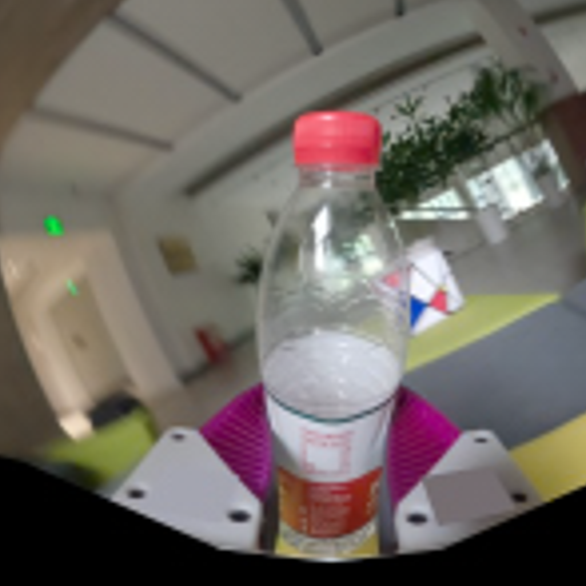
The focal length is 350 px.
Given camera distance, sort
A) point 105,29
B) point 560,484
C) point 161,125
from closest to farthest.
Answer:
1. point 560,484
2. point 105,29
3. point 161,125

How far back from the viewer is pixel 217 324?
6032mm

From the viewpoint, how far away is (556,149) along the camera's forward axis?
11.034 ft

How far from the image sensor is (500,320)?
75.7 centimetres

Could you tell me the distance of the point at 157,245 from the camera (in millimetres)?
5447

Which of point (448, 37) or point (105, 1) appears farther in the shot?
point (448, 37)

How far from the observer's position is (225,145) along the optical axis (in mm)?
5244

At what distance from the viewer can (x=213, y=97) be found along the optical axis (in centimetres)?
372.9

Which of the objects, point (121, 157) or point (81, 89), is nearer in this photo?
point (81, 89)

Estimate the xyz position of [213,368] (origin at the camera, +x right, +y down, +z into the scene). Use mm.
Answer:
(-1198, 1145, 5048)

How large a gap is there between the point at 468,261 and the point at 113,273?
466.4cm

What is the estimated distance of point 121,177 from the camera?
4485mm

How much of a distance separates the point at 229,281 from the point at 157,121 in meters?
3.963

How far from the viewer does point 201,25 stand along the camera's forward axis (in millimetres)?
2354

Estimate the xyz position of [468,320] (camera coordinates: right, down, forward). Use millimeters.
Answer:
(480, 89, 879)

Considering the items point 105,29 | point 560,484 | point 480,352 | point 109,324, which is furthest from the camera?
point 109,324

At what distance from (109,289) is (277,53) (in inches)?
152.20

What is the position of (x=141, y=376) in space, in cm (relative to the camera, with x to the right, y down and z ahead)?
(-227.7, 130.1, 477.5)

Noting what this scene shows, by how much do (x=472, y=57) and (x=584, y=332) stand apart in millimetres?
6767

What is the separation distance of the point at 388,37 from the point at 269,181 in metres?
4.675

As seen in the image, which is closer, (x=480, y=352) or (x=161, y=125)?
(x=480, y=352)

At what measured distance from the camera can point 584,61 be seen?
5.139 m

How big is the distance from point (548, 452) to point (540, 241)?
313.0cm
